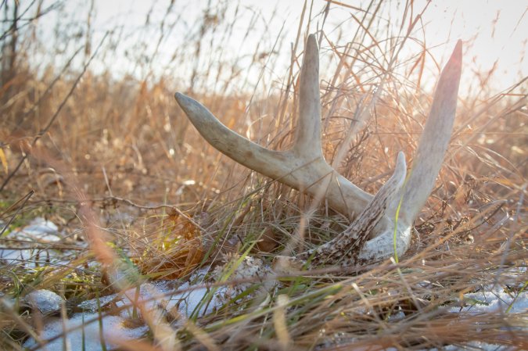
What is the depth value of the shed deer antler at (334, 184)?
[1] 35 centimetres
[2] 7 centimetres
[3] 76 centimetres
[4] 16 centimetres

3

